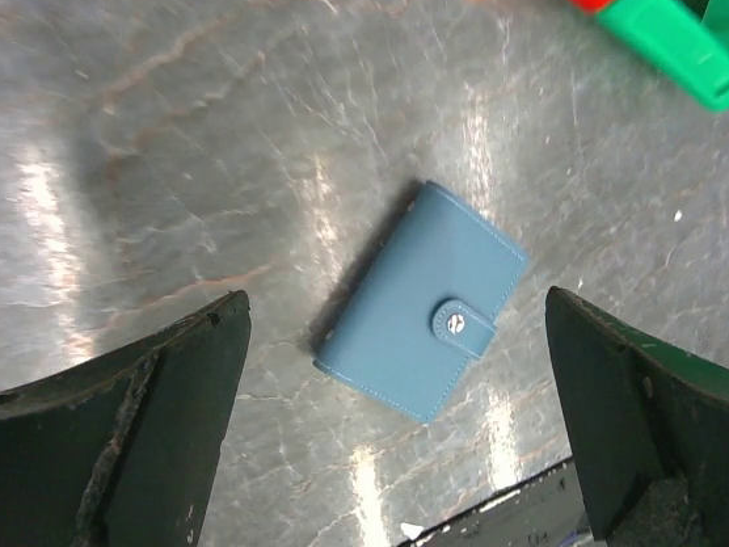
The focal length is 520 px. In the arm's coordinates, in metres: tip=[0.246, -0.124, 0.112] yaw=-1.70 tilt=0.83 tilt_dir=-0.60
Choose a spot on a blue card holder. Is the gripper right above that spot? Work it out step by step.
Blue card holder: pixel (418, 318)
Going straight down, the gripper lands at: (300, 247)
Offset right in the picture ≈ 0.053 m
Offset up in the picture ≈ -0.036 m
Picture right, in the arm's axes = (cos(yaw), sin(yaw)) = (cos(-1.70), sin(-1.70)) = (-0.129, -0.992)
Picture up, in the arm's axes = (-sin(yaw), cos(yaw)) = (0.992, -0.129)
Move = offset right · picture right + offset up · picture up = 0.053 · (-0.129, -0.992) + (-0.036) · (0.992, -0.129) = (-0.043, -0.048) m
Goal = tip + move = (0.246, -0.124) + (-0.043, -0.048) = (0.203, -0.172) m
Length of the move = √((-0.043)² + (-0.048)²) = 0.064 m
Lined up (within 0.02 m)? 0.064 ≥ 0.02, so no
